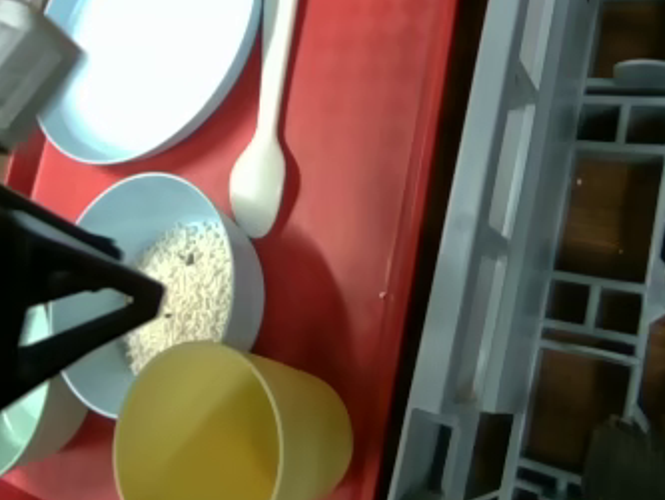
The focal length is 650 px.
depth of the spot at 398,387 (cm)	29.4
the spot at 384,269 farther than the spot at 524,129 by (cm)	8.1
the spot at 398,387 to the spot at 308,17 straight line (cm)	20.3
